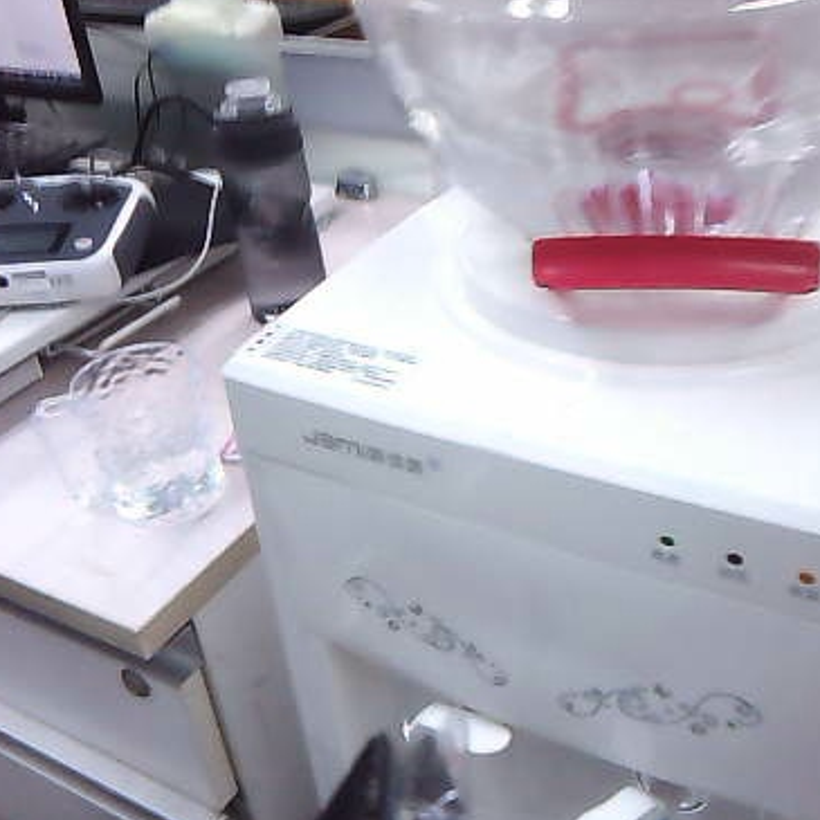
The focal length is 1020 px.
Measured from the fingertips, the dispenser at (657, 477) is 11 inches away.
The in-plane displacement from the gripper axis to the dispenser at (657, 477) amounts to 2 inches right and 6 inches down.
